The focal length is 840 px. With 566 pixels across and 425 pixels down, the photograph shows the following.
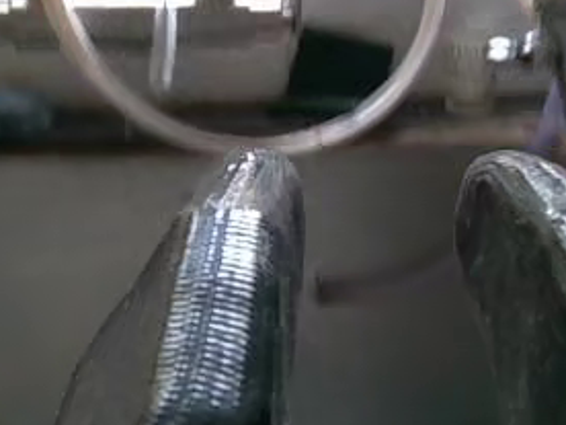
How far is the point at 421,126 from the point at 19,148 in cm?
23.1

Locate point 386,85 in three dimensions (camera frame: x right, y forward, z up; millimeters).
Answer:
(62, 484, 76)

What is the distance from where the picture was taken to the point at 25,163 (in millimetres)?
465

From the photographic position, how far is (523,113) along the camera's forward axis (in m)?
0.502

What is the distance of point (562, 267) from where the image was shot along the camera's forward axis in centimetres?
7.0

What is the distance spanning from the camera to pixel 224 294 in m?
0.068

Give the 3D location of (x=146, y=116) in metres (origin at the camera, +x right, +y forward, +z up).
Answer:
(-0.074, 0.447, 0.053)

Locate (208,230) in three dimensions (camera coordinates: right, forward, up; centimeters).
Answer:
(-0.7, 7.5, -0.2)

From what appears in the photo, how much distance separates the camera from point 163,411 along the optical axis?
2.32 inches

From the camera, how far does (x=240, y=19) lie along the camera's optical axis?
1.515 ft

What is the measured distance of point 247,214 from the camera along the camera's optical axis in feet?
0.258

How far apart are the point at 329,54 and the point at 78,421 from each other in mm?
461

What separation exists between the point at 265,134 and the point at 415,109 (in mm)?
98

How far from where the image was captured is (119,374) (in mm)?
64

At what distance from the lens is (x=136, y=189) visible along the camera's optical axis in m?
0.478
